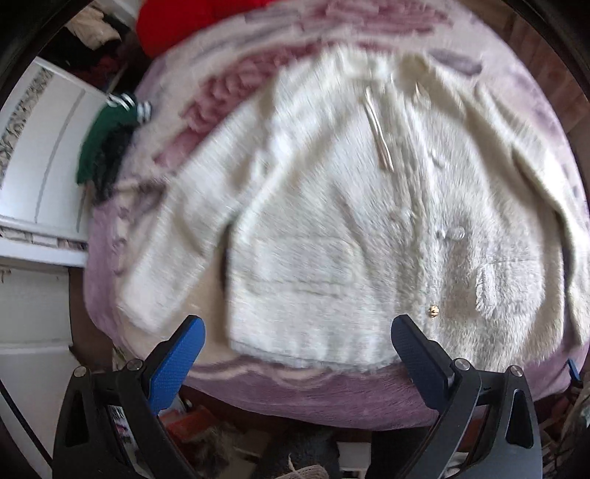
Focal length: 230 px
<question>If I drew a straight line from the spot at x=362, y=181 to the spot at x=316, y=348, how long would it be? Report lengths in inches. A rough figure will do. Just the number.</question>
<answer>8</answer>
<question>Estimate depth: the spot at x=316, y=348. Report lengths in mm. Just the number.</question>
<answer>241</answer>
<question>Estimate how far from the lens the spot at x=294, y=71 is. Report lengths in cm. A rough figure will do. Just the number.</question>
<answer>29</answer>
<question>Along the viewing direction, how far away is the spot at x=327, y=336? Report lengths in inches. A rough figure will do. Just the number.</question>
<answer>9</answer>
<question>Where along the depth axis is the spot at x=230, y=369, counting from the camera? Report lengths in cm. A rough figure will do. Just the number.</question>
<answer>28</answer>
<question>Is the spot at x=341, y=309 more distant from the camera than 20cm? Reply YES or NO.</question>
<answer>YES.</answer>
